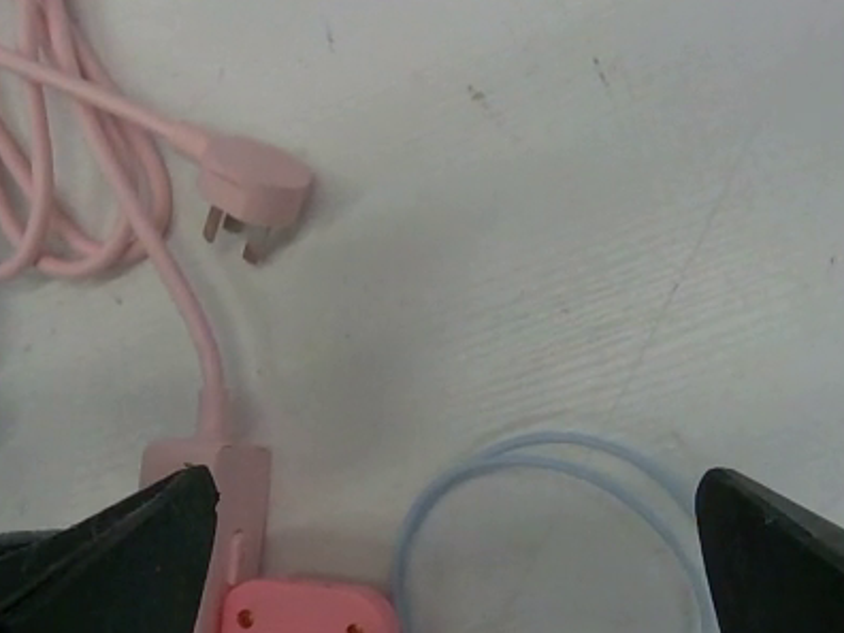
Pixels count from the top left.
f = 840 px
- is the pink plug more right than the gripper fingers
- nope
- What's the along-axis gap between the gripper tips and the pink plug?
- 6 in more.
